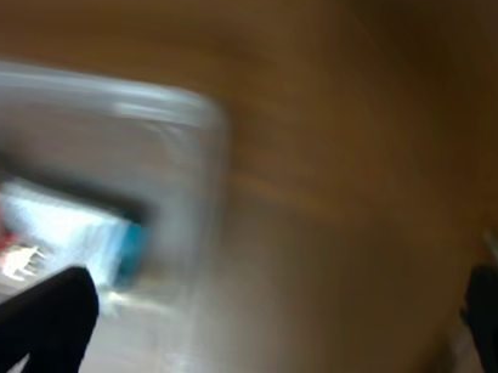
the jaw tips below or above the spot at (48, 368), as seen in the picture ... above
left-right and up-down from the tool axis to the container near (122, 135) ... left by 5 in, down by 2 in
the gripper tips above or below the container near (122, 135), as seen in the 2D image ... below
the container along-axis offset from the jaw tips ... 9 in
